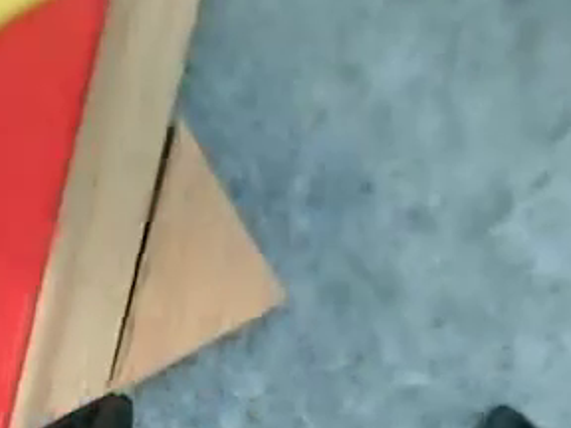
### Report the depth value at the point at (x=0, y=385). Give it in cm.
The point at (x=0, y=385) is at a depth of 14.3 centimetres.

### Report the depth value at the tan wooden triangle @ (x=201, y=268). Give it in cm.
The tan wooden triangle @ (x=201, y=268) is at a depth of 14.4 centimetres.

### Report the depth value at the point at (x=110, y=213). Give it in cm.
The point at (x=110, y=213) is at a depth of 14.1 centimetres.

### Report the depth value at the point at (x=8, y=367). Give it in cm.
The point at (x=8, y=367) is at a depth of 14.3 centimetres.

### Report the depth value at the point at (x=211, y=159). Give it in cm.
The point at (x=211, y=159) is at a depth of 15.1 centimetres.

